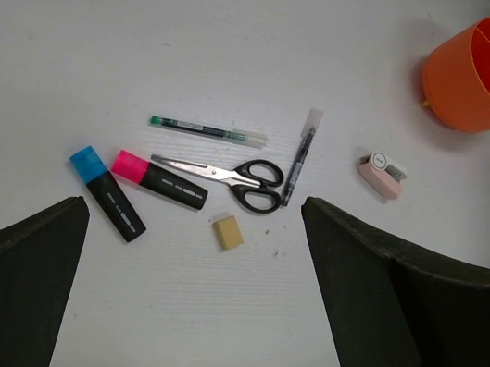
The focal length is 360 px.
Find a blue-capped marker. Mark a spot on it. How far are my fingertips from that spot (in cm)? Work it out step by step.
Where the fingertips would meet: pixel (194, 204), depth ~ 14.9 cm
Blue-capped marker: pixel (88, 164), depth ~ 36.0 cm
Forward = object depth - fingertip depth = 36.0 - 14.9 = 21.1 cm
Right of the fingertips ~ -11.4 cm
Down from the fingertips ~ -1.7 cm
Straight-line distance = sqrt(forward**2 + right**2 + down**2) = sqrt(21.1**2 + (-11.4)**2 + (-1.7)**2) = 24.0 cm
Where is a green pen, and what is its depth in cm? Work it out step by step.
Location: (240, 137)
Opposite edges: (149, 121), (266, 142)
Apparent span = sqrt((266 - 149)**2 + (142 - 121)**2) = 119 px
Actual span ~ 14.1 cm
Distance from the camera = focal length * actual span / apparent span = 360 * 14.1 / 119 = 42.7 cm
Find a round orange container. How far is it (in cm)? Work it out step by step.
Location: (462, 71)
Opposite edges: (462, 31), (462, 130)
Apparent span = 130 - 31 = 99 px
Actual span ~ 13.6 cm
Distance from the camera = focal length * actual span / apparent span = 360 * 13.6 / 99 = 49.5 cm
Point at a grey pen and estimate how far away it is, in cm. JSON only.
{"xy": [314, 117], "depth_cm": 47.6}
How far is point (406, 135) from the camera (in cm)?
51.9
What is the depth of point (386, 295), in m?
0.082
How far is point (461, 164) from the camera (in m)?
0.540
